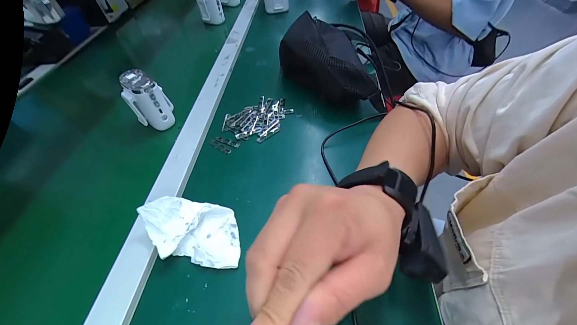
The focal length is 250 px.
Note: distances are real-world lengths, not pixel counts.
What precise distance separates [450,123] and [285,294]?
255mm

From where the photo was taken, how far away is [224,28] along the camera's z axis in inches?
28.06

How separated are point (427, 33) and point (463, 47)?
4.36 inches

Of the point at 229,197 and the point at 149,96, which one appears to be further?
the point at 149,96

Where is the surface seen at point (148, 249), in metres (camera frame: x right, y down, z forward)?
(-0.161, 0.100, 0.287)

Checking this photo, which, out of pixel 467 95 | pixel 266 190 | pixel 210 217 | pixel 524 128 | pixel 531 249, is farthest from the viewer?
pixel 266 190

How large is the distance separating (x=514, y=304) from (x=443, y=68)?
769 mm

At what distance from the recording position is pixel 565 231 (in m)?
0.156

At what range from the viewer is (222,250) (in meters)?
0.278

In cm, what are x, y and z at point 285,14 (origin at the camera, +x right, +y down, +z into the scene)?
(-0.8, -43.0, 72.4)

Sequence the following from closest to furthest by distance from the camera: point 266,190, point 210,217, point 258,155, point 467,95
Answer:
point 467,95 < point 210,217 < point 266,190 < point 258,155

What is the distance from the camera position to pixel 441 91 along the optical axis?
0.955 feet

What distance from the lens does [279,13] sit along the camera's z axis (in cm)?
70.8

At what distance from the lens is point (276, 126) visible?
409mm

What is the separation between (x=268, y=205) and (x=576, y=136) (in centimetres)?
27.4

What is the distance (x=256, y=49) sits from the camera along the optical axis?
596 millimetres

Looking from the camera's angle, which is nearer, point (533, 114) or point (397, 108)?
point (533, 114)

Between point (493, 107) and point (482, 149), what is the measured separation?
39 millimetres

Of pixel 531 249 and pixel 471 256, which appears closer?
pixel 531 249

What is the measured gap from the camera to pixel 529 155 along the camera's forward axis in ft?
0.600

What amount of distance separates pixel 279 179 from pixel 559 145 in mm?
267

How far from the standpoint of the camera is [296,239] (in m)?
0.132

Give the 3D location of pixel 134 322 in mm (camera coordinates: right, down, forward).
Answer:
(-153, 158, 247)
